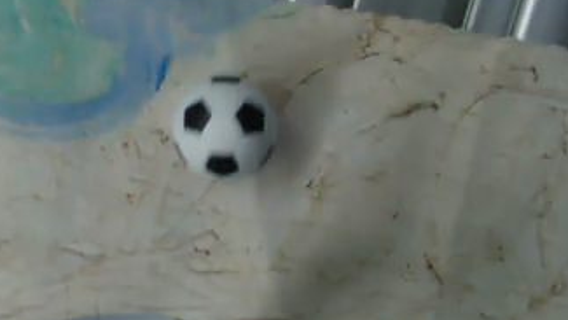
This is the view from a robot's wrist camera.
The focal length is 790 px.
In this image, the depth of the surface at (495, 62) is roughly 10.9 inches.
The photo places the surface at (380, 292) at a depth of 11.5 inches.
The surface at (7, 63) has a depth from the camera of 10.6 inches.
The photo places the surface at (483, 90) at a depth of 11.0 inches.
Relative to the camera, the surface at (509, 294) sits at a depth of 11.5 inches.
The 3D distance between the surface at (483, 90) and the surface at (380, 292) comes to 3.2 inches.
